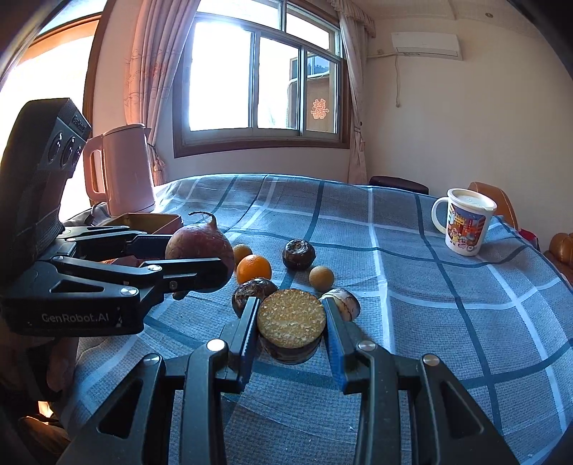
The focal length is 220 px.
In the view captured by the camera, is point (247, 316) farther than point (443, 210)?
No

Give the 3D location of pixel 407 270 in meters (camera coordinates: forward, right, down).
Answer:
(0.255, 0.153, 0.032)

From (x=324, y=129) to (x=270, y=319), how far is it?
2368mm

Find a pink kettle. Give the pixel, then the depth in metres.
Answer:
(122, 171), 0.385 metres

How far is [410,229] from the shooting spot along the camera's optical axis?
0.372m

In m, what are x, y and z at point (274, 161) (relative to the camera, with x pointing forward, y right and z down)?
(1.617, -0.116, -0.662)

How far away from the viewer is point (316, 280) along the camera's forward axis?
0.220 m

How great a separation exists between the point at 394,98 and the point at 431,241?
2.438 metres

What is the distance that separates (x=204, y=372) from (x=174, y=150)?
1321 millimetres

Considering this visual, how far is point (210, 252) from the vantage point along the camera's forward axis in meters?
0.135

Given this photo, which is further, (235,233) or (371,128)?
(371,128)

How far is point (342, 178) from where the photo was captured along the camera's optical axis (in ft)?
7.643

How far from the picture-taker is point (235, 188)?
1.580ft

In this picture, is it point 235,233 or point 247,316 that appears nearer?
point 247,316

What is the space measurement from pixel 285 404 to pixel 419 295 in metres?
0.182

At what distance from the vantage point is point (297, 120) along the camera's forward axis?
173.2cm

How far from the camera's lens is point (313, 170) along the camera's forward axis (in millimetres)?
1971

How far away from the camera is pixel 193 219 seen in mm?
404
